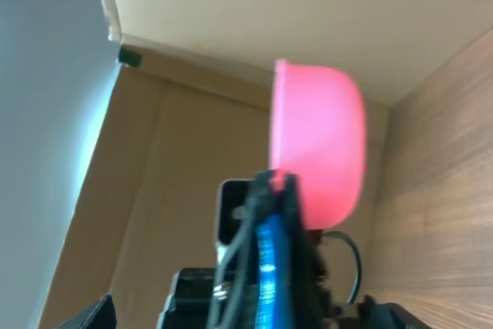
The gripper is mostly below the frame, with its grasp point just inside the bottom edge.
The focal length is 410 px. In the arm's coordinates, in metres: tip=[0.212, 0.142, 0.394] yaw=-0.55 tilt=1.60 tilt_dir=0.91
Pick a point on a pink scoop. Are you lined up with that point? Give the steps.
Pink scoop: at (319, 109)
Where the gripper would land if it went straight down: (269, 326)
Offset right in the picture ≈ 0.044 m
Offset up in the picture ≈ 0.069 m
Picture right, in the arm's axes = (cos(yaw), sin(yaw)) = (cos(-0.55), sin(-0.55)) = (0.853, -0.523)
Picture up, in the arm's axes = (-sin(yaw), cos(yaw)) = (0.523, 0.853)
Move = offset right * picture right + offset up * picture up = 0.044 * (0.853, -0.523) + 0.069 * (0.523, 0.853) = (0.074, 0.036) m
Target = tip + move = (0.212, 0.142) + (0.074, 0.036) = (0.286, 0.178) m
Length of the move = sqrt(0.074^2 + 0.036^2) = 0.082 m
Lined up (within 0.02 m)? 0.082 >= 0.02, so no
